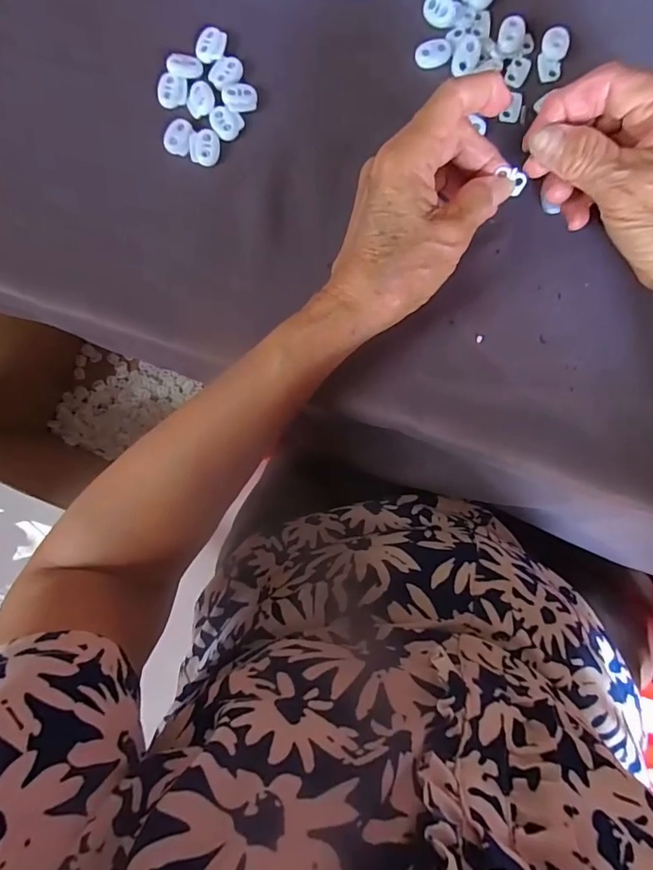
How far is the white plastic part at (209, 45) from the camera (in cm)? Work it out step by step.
Edges: (211, 26), (211, 63)
Real size ≈ 2.4 cm
Apparent size = 63 - 26 = 37 px
Focal length ≈ 470 px
Distance from the camera = focal length · real size / apparent size = 470 · 2.4 / 37 = 30.5 cm
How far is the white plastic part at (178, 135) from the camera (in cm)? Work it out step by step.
Edges: (181, 118), (173, 155)
Real size ≈ 2.5 cm
Apparent size = √((181 - 173)² + (155 - 118)²) = 38 px
Distance from the camera = focal length · real size / apparent size = 470 · 2.5 / 38 = 30.9 cm
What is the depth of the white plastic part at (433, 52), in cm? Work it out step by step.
Edges: (414, 54), (451, 54)
Real size ≈ 2.3 cm
Apparent size = 451 - 414 = 37 px
Distance from the camera = focal length · real size / apparent size = 470 · 2.3 / 37 = 29.2 cm
